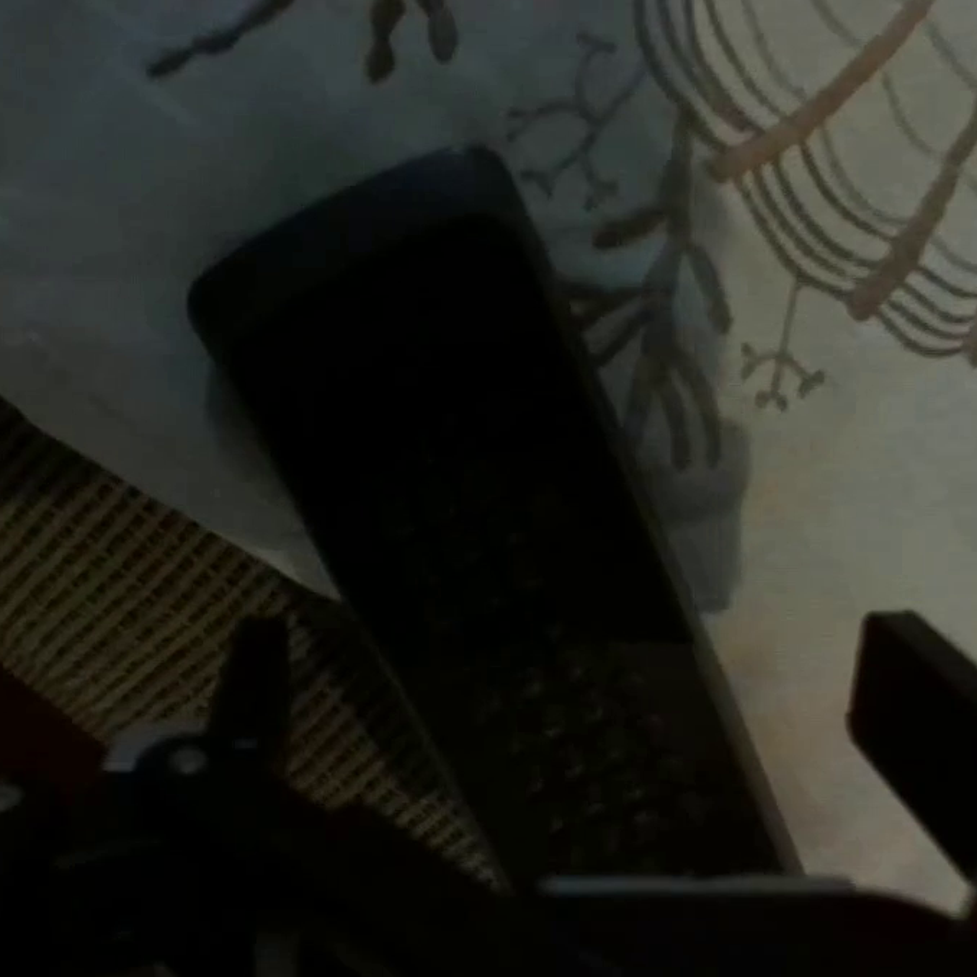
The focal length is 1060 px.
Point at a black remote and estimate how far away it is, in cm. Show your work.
Pixel: (458, 502)
Edge pixels: (364, 625), (641, 496)
Size in pixels = sqrt((641 - 364)^2 + (625 - 496)^2) = 306 px
Actual size ≈ 4.9 cm
Depth = focal length * actual size / size in pixels = 1060 * 4.9 / 306 = 17.0 cm
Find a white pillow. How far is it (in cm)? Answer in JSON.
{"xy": [961, 502], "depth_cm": 20.0}
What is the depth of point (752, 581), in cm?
19.0
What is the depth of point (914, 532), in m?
0.20
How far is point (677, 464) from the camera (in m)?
0.18
